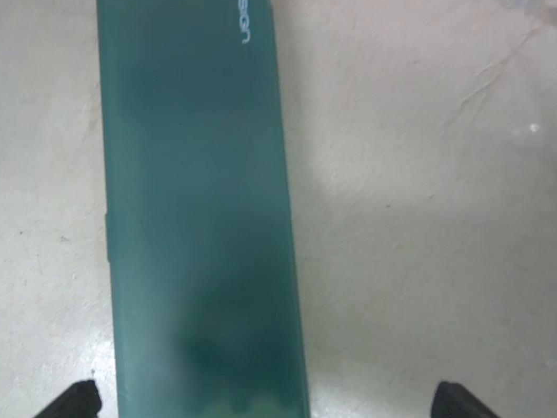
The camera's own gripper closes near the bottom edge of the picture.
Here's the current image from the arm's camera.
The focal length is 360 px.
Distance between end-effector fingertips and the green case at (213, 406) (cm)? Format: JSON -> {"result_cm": 4.6}
